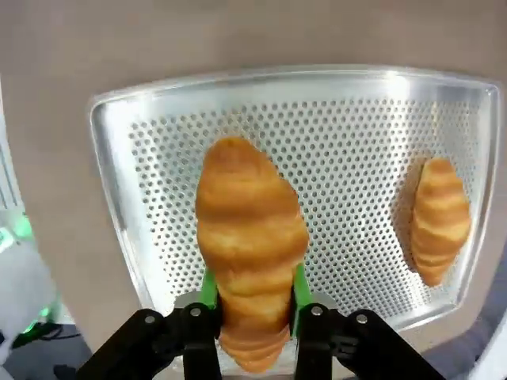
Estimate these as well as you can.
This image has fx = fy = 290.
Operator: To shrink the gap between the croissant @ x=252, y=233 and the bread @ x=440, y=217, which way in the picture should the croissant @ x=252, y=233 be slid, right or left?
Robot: Right.
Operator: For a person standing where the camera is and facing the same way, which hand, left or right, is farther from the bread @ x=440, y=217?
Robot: Left.
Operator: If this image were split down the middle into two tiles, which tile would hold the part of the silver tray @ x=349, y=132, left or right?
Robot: Right.
